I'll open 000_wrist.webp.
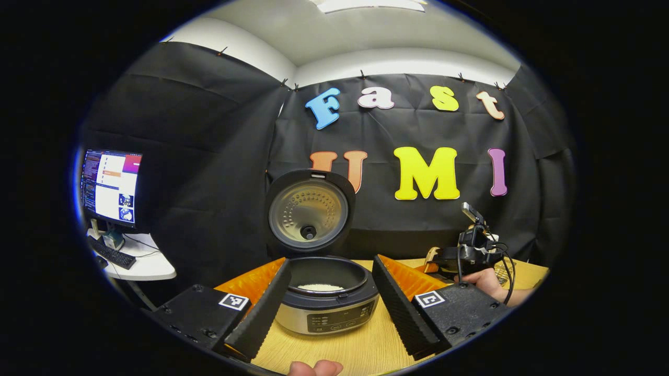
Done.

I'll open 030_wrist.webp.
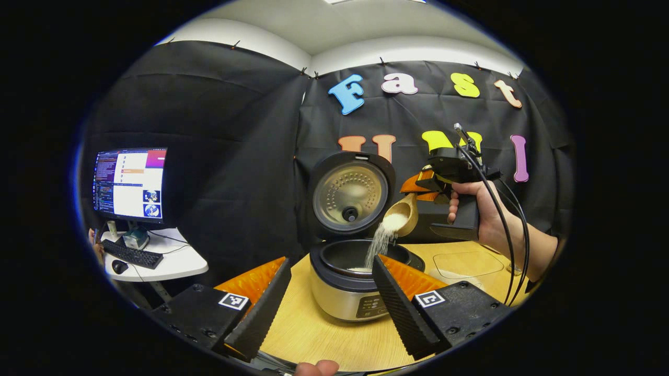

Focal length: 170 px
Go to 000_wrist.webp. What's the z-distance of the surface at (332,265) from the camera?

Roughly 38.1 cm.

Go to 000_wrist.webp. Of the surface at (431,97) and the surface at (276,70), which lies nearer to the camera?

The surface at (431,97).

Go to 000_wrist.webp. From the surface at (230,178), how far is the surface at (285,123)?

Roughly 55.5 cm.

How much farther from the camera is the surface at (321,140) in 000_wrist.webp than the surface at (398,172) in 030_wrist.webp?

16.3 cm.

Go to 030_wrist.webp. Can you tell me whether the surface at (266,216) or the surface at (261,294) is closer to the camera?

The surface at (261,294).

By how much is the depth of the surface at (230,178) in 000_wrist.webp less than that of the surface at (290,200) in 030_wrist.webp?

17.6 cm.

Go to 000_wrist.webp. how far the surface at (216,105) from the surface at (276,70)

Roughly 124.0 cm.

